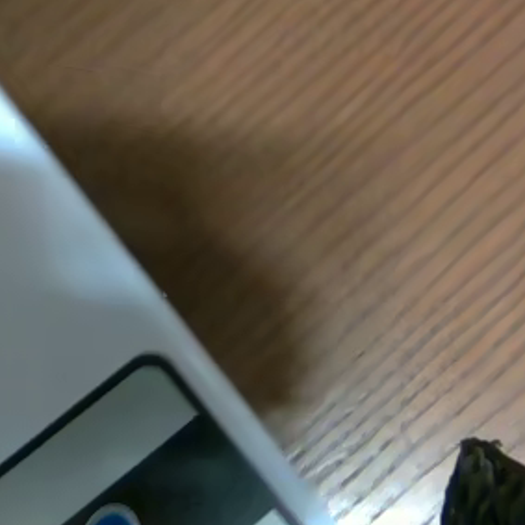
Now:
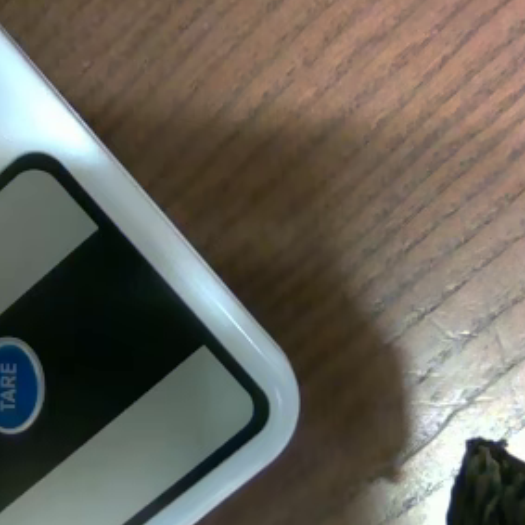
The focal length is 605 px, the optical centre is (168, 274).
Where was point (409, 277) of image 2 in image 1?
[414, 438]
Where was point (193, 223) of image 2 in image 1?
[245, 392]
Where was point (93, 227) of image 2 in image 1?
[193, 413]
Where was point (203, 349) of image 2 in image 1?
[272, 513]
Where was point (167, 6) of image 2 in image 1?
[230, 214]
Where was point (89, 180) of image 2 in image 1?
[191, 373]
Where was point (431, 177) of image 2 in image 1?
[430, 358]
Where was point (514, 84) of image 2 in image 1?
[490, 289]
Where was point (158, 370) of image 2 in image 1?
out of view
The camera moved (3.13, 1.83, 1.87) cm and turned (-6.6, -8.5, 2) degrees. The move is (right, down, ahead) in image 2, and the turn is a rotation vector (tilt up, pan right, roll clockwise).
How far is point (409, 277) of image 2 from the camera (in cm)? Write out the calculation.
Same point in image 1: (414, 438)
Lens distortion: small
Without the rotation = (414, 438) rotated by (6.6, 8.5, -2) degrees = (523, 364)
Shift in x = 523 − 409 = 114 px
Pixels from centre = 523 − 168 = 355 px
Depth = (focal length × move right − pixels from centre × move ahead) / shift = (605 × 3.13 − 355 × 1.87) / 114 = (1893.65 − 663.85) / 114 = 1229.8 / 114 = 10.8 cm
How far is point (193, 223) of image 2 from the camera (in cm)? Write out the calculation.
Same point in image 1: (245, 392)
Lens distortion: small
Without the rotation = (245, 392) rotated by (6.6, 8.5, -2) degrees = (340, 319)
Shift in x = 340 − 193 = 147 px
Pixels from centre = 340 − 168 = 172 px
Depth = (focal length × move right − pixels from centre × move ahead) / shift = (605 × 3.13 − 172 × 1.87) / 147 = (1893.65 − 321.64) / 147 = 1572.01 / 147 = 10.7 cm
